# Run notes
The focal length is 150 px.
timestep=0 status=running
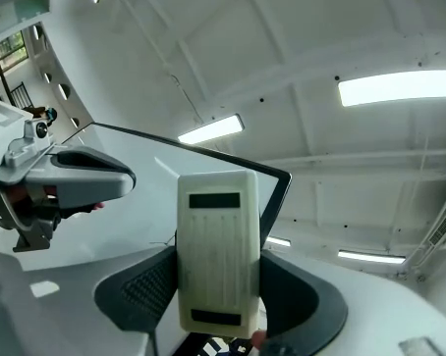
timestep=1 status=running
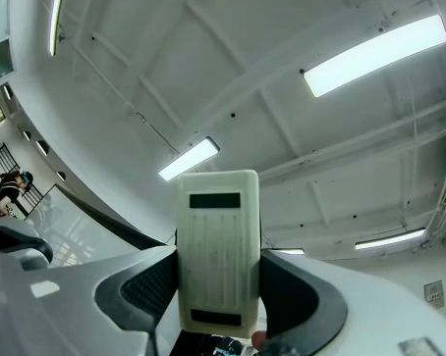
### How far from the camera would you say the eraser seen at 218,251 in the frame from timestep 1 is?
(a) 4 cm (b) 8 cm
(b)

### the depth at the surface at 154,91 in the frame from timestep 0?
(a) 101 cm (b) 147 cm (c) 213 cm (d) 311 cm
(d)

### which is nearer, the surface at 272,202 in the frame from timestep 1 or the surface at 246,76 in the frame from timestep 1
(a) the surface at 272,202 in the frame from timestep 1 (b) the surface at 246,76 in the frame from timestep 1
(b)

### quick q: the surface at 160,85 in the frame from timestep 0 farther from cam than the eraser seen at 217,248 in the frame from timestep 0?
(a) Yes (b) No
(a)

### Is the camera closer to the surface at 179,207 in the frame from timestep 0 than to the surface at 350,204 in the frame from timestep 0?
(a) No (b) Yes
(b)

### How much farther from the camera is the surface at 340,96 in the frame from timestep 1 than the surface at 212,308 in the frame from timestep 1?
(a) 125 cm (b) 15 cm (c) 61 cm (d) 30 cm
(a)

